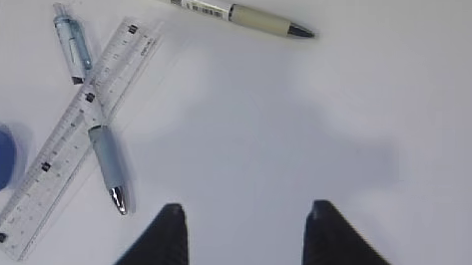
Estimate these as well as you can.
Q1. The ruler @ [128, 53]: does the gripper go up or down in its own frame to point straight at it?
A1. Down.

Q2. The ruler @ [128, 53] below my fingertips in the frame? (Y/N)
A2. N.

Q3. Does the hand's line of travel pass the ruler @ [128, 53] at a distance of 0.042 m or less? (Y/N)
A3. N.

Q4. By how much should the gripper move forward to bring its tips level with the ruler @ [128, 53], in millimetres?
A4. 209 mm.

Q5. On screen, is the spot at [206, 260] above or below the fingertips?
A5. Below.

